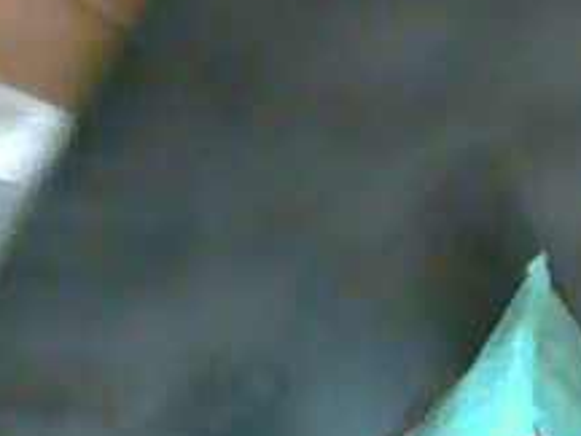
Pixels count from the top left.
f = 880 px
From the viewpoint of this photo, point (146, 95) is 7.0 inches away.
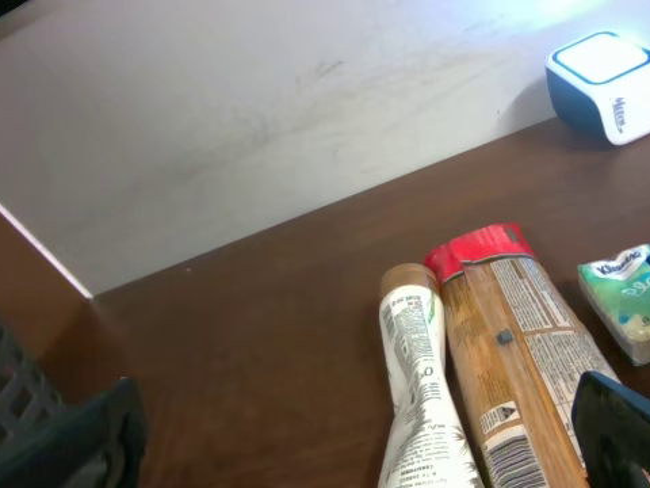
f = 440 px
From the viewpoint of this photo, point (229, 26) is 21.4 inches away.
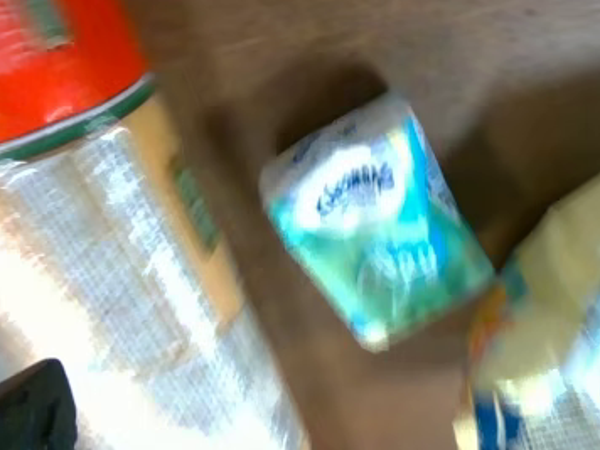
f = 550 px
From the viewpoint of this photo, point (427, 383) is 10.0 inches away.
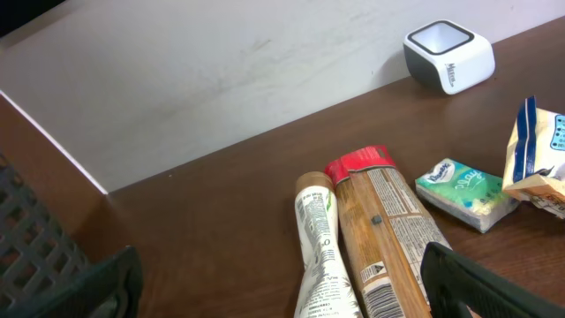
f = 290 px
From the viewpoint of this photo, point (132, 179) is 27.8 inches away.
